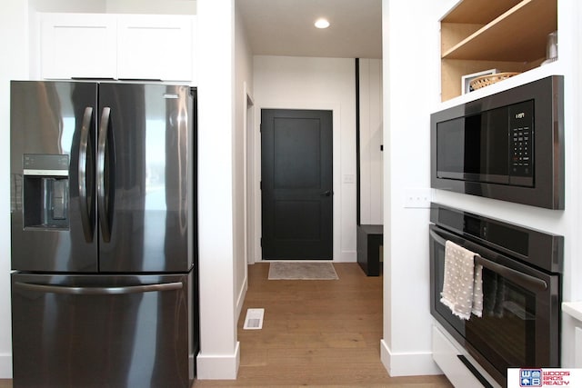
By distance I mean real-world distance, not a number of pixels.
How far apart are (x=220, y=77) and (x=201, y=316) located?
1.38 m

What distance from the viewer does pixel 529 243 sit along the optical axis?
1.18 meters

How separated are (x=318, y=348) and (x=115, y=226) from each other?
5.05ft

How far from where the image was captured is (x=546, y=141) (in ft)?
3.58

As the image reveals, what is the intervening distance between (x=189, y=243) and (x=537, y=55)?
2.18 metres

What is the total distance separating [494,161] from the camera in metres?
1.39

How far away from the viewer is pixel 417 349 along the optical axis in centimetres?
199

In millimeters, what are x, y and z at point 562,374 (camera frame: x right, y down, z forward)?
(869, 580, 1076)

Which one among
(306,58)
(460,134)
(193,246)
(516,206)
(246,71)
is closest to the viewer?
(516,206)

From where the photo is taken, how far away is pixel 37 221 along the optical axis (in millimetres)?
1812

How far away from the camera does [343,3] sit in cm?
290

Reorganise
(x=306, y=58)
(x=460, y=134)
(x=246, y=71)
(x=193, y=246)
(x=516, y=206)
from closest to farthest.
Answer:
(x=516, y=206)
(x=460, y=134)
(x=193, y=246)
(x=246, y=71)
(x=306, y=58)

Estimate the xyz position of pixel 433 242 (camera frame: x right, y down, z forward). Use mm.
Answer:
(791, 268, 1867)

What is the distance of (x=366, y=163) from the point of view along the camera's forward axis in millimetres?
4480

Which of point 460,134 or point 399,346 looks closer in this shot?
point 460,134

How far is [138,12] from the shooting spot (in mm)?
2701

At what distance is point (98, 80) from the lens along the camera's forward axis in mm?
1995

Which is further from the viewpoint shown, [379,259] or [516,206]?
[379,259]

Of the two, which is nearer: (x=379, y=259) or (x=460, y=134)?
(x=460, y=134)

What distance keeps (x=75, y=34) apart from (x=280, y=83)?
271 centimetres

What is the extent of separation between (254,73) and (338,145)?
4.74ft

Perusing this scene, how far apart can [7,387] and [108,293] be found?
893 mm

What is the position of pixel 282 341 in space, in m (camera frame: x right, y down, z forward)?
(-0.06, 1.07, 2.43)
